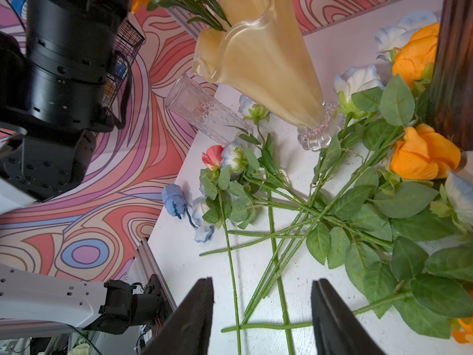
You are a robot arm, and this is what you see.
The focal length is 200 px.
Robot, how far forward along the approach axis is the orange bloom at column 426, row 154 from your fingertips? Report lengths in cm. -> 13.7
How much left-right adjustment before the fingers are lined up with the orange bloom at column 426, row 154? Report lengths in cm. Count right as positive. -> 16.9
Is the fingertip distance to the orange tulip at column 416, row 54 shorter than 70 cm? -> Yes.
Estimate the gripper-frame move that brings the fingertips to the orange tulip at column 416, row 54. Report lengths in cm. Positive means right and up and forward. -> (18.1, 10.4, 21.7)
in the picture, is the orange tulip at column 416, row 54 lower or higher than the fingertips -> Higher.
